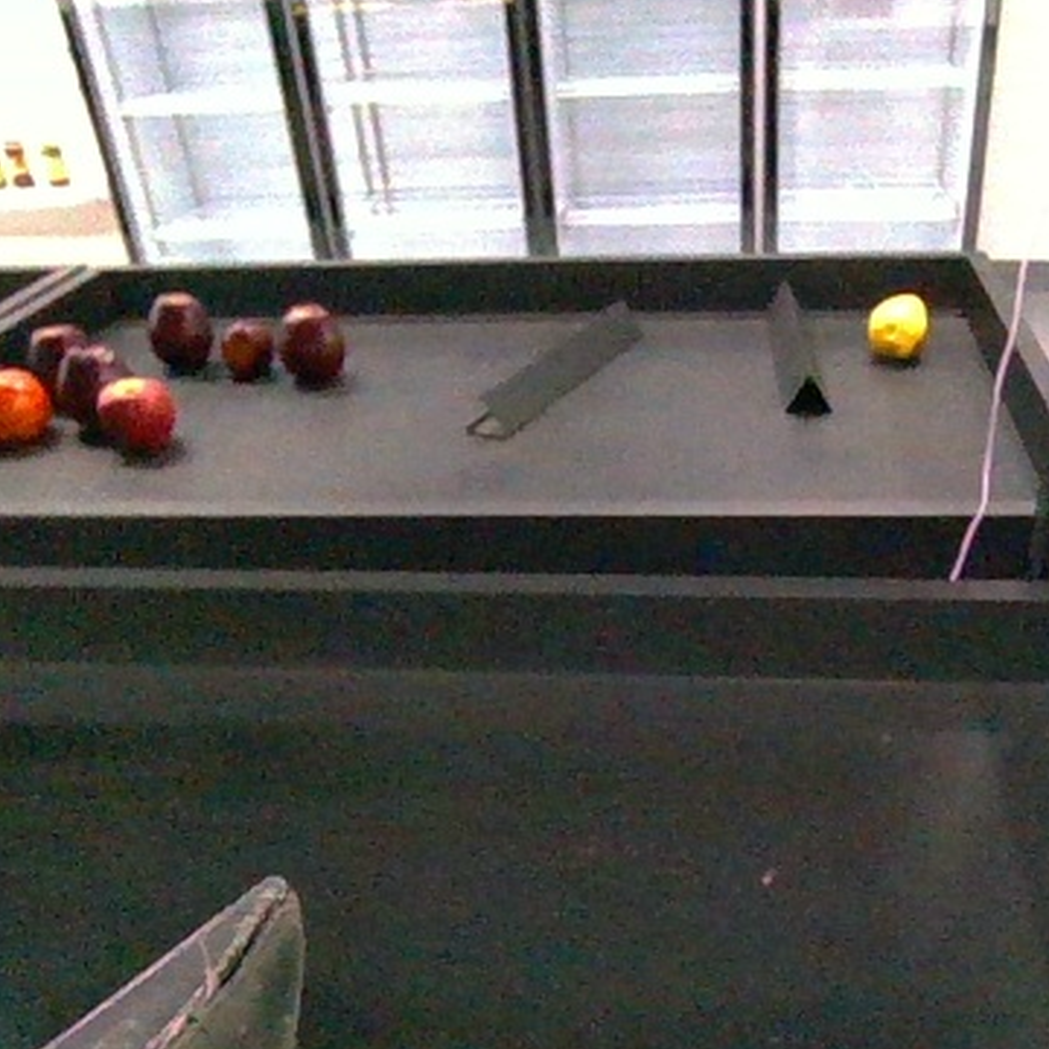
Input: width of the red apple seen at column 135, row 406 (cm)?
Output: 7.4 centimetres
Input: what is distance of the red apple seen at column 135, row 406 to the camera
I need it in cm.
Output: 119.3 centimetres
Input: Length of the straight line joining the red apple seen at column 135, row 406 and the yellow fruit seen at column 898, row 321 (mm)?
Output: 847 millimetres
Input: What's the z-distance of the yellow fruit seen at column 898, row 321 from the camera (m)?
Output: 1.359 metres
